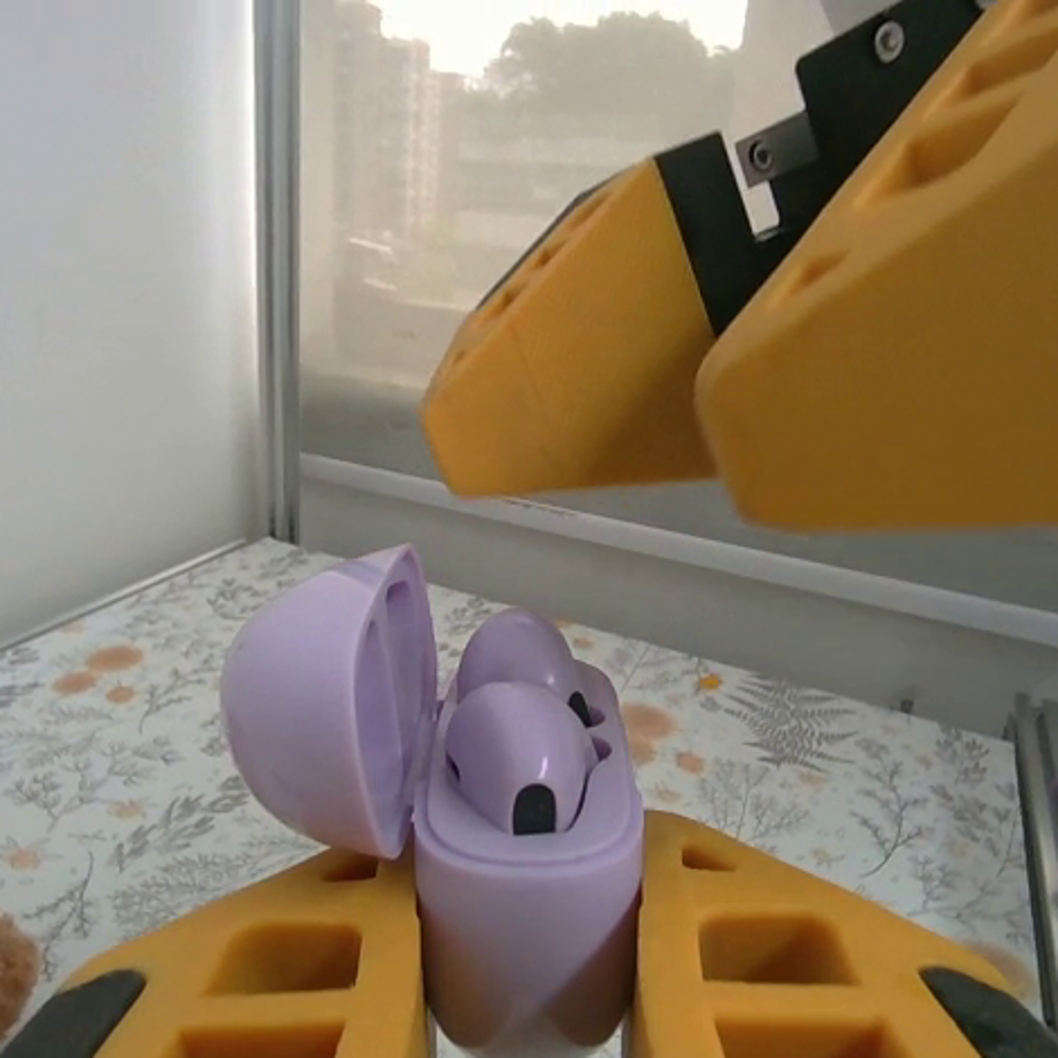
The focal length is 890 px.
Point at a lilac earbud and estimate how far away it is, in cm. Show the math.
Location: (516, 748)
Edge pixels: (521, 683), (521, 834)
Apparent size = 834 - 683 = 151 px
Physical size ~ 1.3 cm
Distance = focal length * physical size / apparent size = 890 * 1.3 / 151 = 7.7 cm
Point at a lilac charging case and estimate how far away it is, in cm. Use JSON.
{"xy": [336, 714], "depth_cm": 7.1}
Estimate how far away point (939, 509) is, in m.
0.07
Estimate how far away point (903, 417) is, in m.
0.07
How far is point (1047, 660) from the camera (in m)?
0.75
